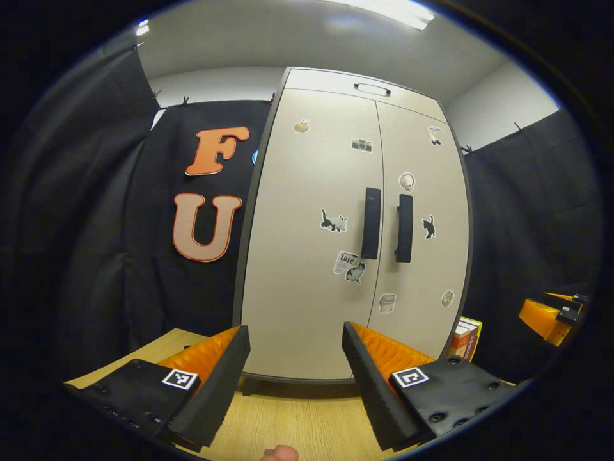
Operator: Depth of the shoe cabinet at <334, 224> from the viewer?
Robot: 15.4 in.
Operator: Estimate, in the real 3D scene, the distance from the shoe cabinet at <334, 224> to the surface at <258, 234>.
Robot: I get 5.8 in.
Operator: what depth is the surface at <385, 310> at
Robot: The surface at <385, 310> sits about 15.4 in away.
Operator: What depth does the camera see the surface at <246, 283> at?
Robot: I'd say 14.7 in.
